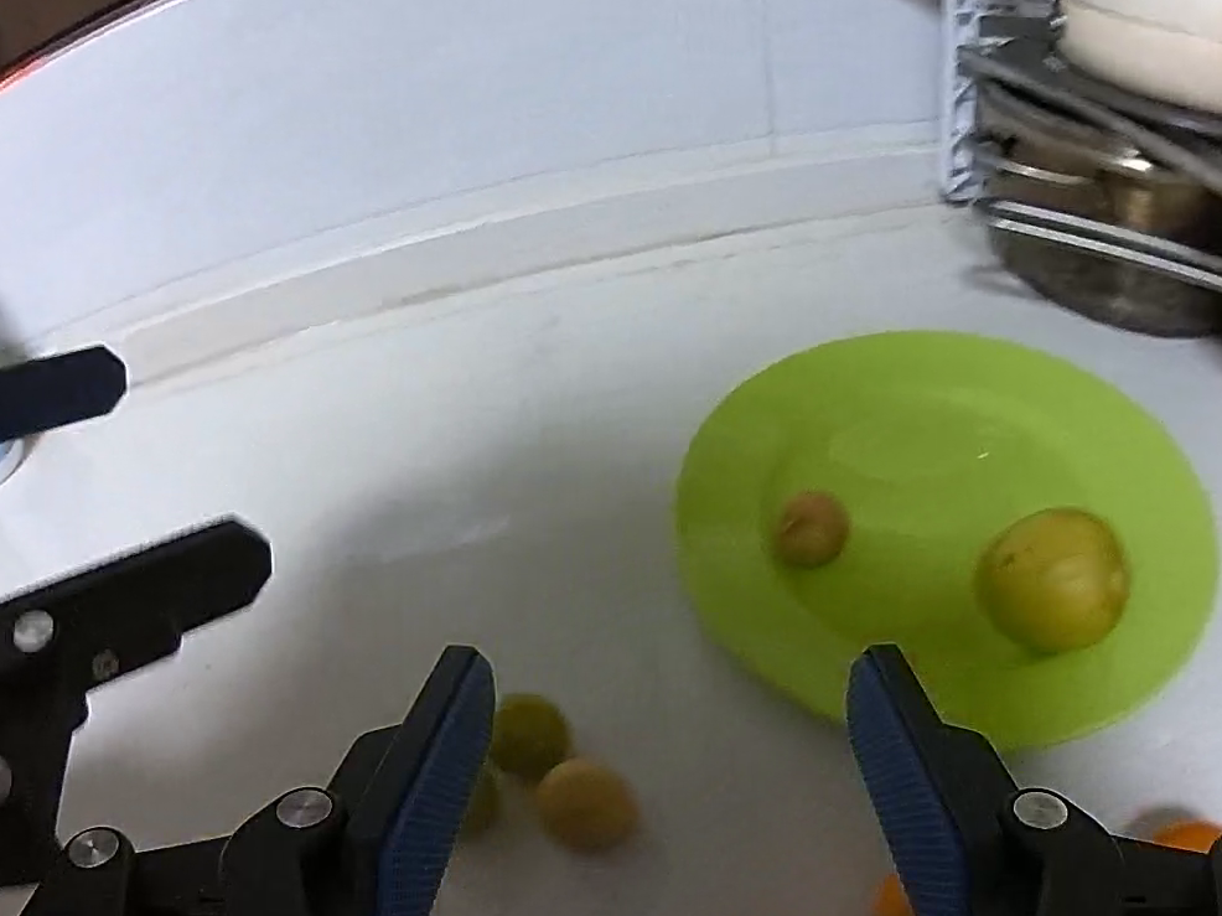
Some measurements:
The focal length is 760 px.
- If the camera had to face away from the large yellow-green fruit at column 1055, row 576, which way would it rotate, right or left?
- Left
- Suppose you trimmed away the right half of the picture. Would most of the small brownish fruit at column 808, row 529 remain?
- No
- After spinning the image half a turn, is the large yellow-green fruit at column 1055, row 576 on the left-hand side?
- Yes
